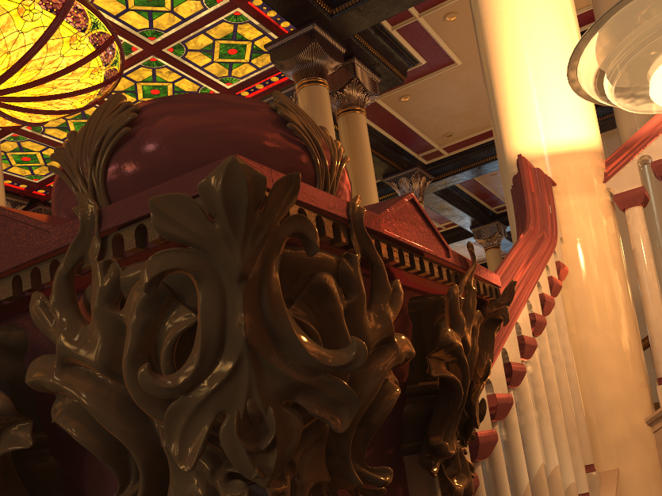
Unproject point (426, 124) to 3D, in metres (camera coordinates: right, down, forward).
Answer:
(1.47, -1.90, 11.18)

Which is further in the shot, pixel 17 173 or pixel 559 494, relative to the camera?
pixel 17 173

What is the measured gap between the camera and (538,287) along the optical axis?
177cm

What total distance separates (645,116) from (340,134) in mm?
3652

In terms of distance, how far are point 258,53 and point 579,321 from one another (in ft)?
24.3

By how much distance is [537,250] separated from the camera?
1876 mm

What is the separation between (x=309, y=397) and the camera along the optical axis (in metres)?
0.46

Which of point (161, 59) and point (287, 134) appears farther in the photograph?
point (161, 59)

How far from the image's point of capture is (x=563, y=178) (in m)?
2.20

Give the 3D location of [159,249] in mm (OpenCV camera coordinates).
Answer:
(-111, 3, 473)

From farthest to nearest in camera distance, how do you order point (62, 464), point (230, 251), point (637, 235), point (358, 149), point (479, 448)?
point (358, 149), point (637, 235), point (479, 448), point (62, 464), point (230, 251)

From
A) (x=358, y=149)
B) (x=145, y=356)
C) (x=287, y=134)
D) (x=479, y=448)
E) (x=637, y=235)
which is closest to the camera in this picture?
(x=145, y=356)

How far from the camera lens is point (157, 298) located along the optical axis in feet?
1.50

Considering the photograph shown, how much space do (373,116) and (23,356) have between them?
10.4 m

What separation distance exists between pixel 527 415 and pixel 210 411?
1.20m

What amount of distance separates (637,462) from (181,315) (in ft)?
6.17

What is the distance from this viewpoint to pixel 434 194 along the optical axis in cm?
1321

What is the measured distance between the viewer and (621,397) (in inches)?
78.1

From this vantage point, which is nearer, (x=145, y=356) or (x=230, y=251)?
(x=230, y=251)

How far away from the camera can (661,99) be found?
1492 mm

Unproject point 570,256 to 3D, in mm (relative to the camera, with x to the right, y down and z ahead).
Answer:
(751, 21, 2134)

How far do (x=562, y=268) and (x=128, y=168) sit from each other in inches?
65.1

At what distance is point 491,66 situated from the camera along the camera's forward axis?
2446mm
